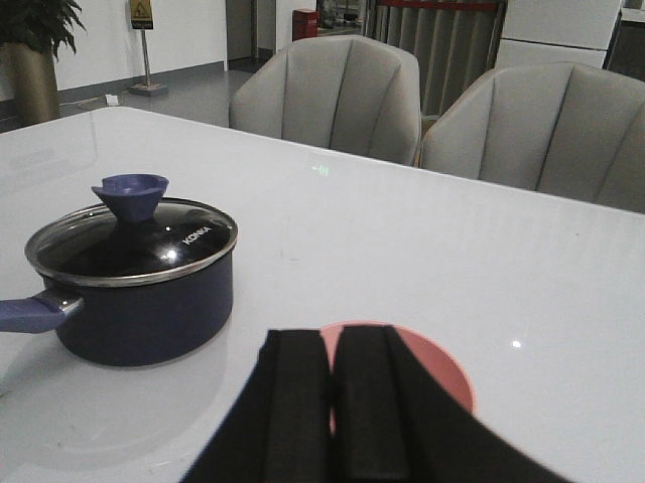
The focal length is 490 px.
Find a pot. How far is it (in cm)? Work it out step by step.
Pixel: (135, 267)
Edge pixels: (32, 237), (231, 304)
Apparent span = sqrt((231 - 32)^2 + (304 - 237)^2) = 210 px
Real span: about 17.8 cm
Distance = focal length * real span / apparent span = 490 * 17.8 / 210 = 41.5 cm
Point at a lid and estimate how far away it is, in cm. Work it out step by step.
Pixel: (135, 246)
Edge pixels: (38, 230), (236, 230)
Apparent span = 236 - 38 = 198 px
Real span: about 17.2 cm
Distance = focal length * real span / apparent span = 490 * 17.2 / 198 = 42.6 cm
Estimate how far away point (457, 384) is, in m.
0.372
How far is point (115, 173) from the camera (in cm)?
80.2
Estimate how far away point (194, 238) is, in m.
0.421
